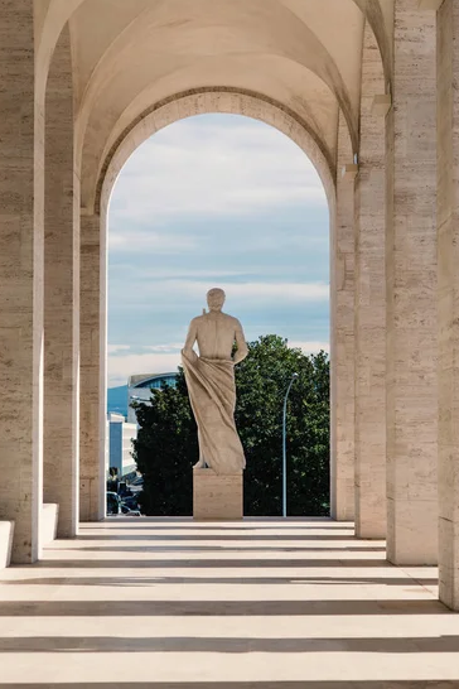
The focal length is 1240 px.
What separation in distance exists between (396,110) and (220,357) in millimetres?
7932

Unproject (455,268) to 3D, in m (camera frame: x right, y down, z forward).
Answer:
(1.97, -0.66, 10.79)

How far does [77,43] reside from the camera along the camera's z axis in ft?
59.1

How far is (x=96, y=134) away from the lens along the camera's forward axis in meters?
21.8

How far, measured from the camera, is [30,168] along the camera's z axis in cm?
1428

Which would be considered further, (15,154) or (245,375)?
(245,375)

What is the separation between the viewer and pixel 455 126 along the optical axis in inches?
430

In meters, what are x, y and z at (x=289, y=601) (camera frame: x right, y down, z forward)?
(0.53, 2.29, 11.01)

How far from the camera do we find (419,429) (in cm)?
1405

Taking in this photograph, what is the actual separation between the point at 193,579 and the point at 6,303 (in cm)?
394

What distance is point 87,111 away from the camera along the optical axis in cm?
1892

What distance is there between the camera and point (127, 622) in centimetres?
983

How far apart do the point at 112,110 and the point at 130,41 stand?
315cm

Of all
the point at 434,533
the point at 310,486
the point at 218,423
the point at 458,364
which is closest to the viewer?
the point at 458,364

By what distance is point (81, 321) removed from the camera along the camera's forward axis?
21.5 meters

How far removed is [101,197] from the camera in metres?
21.9

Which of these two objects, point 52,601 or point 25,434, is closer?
point 52,601

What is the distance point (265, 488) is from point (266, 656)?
125ft

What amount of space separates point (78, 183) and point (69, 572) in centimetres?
727

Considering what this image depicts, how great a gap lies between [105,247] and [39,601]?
1201 cm

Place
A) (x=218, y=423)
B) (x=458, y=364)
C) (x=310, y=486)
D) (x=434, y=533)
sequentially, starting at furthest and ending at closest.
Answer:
(x=310, y=486)
(x=218, y=423)
(x=434, y=533)
(x=458, y=364)

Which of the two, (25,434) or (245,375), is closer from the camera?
(25,434)

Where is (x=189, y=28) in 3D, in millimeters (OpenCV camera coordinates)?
(-639, -5082, 19950)
